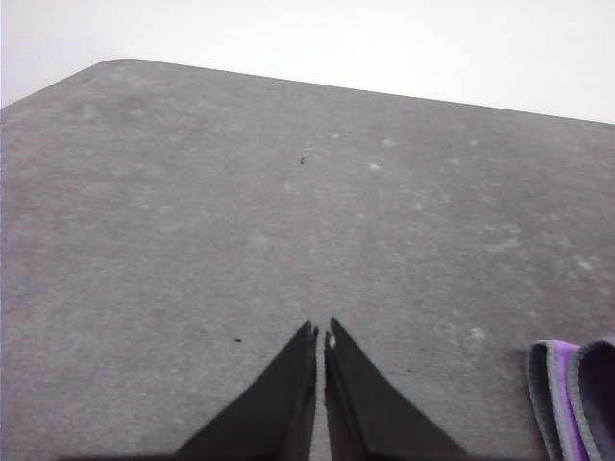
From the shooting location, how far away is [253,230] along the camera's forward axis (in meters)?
0.354

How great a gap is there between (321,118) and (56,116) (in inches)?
12.21

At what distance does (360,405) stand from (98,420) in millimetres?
181

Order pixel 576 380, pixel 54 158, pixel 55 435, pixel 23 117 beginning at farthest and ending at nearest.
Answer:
pixel 23 117, pixel 54 158, pixel 576 380, pixel 55 435

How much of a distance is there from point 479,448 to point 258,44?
2.065 feet

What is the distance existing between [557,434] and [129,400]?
0.220m

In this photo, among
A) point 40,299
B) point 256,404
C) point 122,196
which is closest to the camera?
point 256,404

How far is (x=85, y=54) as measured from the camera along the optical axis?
707 millimetres

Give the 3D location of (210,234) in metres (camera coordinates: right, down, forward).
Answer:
(-0.085, 0.004, 0.342)

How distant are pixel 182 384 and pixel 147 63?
0.609 meters

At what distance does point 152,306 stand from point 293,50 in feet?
1.718

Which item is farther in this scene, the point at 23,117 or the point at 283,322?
the point at 23,117

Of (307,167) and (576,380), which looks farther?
(307,167)

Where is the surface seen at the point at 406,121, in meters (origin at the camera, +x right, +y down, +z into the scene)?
(0.122, -0.152, 0.611)

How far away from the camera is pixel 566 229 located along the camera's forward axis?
0.413 metres

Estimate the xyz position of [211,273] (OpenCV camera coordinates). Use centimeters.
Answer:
(-7.5, 3.0, 30.5)

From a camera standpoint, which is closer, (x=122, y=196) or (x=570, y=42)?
(x=122, y=196)

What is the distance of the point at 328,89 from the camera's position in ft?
2.267

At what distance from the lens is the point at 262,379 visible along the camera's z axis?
0.298 ft

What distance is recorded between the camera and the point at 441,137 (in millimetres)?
572

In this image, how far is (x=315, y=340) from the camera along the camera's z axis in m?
0.111

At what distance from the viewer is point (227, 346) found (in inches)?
10.04

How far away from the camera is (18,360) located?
0.231 m
